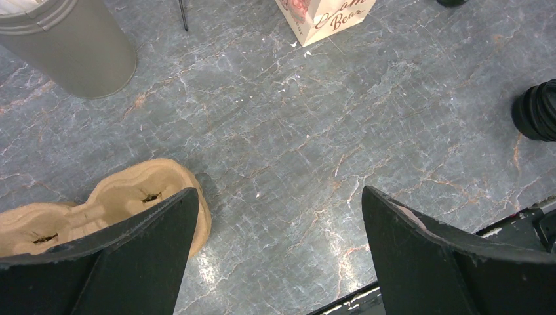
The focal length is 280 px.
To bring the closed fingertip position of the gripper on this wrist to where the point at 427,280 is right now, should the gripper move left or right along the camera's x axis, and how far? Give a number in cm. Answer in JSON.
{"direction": "right", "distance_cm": 4.4}

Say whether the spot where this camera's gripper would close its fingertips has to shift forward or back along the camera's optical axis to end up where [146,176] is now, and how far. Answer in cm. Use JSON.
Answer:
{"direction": "forward", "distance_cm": 13.2}

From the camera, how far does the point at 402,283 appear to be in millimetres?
99

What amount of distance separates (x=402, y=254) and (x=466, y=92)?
1.478 ft

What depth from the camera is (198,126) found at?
1.239ft

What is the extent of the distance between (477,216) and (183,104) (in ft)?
1.465

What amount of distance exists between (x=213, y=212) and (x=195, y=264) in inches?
2.60

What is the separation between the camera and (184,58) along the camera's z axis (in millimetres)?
394

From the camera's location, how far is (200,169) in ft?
1.205

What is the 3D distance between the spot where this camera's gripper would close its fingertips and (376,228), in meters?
0.051

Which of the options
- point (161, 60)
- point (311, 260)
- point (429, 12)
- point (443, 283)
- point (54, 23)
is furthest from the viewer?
point (429, 12)

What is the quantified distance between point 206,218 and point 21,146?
262mm

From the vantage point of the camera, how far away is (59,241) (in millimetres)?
291

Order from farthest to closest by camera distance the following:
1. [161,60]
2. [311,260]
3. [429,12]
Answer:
1. [429,12]
2. [161,60]
3. [311,260]

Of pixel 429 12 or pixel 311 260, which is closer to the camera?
pixel 311 260

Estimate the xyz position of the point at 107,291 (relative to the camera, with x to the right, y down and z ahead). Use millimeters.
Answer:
(-45, 34, 72)

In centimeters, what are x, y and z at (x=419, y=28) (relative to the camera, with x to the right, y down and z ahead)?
(22.3, -21.1, 45.8)

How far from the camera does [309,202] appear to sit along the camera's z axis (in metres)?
0.379

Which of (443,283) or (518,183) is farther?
(518,183)

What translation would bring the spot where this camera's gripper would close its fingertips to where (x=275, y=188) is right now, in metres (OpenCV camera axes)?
(-0.007, 0.021, 0.227)

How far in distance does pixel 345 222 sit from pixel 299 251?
71mm

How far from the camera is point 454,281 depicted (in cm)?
6.9

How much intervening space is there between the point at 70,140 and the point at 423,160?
0.477 metres

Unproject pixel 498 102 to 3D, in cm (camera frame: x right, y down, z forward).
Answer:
(34.8, -9.0, 45.2)

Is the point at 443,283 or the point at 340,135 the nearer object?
the point at 443,283

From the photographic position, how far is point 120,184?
0.276 metres

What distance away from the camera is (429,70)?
44.5 centimetres
